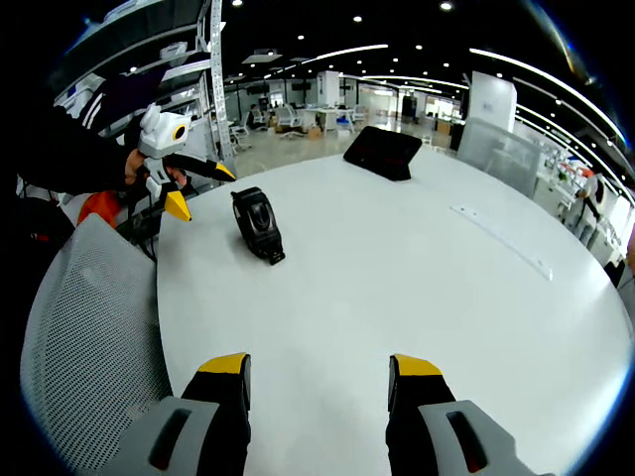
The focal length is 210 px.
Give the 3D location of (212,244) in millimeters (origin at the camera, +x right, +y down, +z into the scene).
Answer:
(-185, -13, 333)

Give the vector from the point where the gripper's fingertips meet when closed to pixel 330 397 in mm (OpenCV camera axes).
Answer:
(6, 67, 29)

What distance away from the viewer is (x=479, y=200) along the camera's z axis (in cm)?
42.8

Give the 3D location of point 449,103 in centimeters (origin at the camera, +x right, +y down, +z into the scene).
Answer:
(339.8, -386.9, 367.7)

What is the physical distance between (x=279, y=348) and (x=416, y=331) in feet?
0.476

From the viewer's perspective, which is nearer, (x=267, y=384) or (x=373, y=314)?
(x=267, y=384)

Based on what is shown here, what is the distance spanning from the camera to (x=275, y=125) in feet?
13.503

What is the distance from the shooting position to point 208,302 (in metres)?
0.242

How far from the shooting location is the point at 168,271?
290 millimetres

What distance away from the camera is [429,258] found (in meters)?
0.276

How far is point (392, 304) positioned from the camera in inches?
8.92

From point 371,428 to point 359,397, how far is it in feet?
0.111

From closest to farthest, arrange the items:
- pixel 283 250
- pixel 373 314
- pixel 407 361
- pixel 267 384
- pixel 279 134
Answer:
pixel 407 361
pixel 267 384
pixel 373 314
pixel 283 250
pixel 279 134

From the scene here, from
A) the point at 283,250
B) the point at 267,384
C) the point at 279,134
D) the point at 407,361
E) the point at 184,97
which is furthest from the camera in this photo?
the point at 279,134

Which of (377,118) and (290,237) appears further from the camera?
(377,118)

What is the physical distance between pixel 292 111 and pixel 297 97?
177.0 cm

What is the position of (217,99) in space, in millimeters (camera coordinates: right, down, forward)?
(-489, -731, 727)

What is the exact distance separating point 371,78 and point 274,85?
2.714m

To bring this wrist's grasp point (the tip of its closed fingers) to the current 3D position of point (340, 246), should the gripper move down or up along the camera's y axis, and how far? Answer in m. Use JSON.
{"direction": "up", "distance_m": 0.070}

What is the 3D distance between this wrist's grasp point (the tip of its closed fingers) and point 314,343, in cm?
8.0

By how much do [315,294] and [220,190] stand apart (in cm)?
43.2

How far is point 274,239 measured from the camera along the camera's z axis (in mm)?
291

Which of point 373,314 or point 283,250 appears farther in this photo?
point 283,250

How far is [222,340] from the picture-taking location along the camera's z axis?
0.202 m

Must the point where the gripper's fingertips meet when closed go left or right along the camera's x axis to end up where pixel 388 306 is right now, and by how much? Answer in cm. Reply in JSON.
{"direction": "right", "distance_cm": 7.4}

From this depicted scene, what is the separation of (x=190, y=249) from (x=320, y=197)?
10.83 inches

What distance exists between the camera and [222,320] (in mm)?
222
